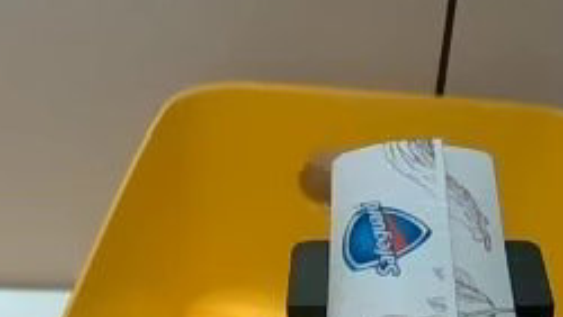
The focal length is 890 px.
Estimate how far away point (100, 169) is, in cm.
42.1
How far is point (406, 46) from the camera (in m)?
0.410
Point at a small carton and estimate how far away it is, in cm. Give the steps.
Location: (415, 293)
Edge pixels: (327, 300), (514, 300)
Apparent size = 514 − 327 = 187 px
Physical size ≈ 3.2 cm
Depth = focal length × physical size ÷ apparent size = 890 × 3.2 ÷ 187 = 15.2 cm
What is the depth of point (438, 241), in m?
0.156
